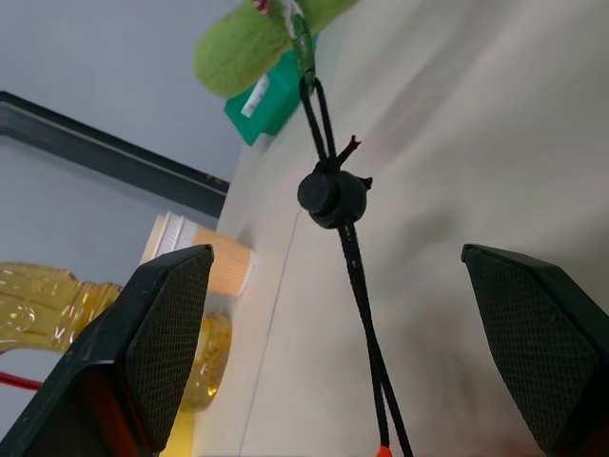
What's the depth to the black toggle at (331, 199)? Use inches. A rough figure will do.
4 inches.

how far away is point (487, 43) from the camera in this shot
Use inches. A rough figure will do.
7 inches.

the depth at point (29, 125)? Use inches. A rough figure will do.
33 inches.

Ranking point (208, 329) and point (225, 79) by distance from the camera, which comes out farther?
Point (208, 329).

Work out whether point (262, 121) or point (387, 131) is the more distant one.
Point (262, 121).

Depth estimate for point (261, 62), please. Use inches. A rough figure will do.
5 inches.

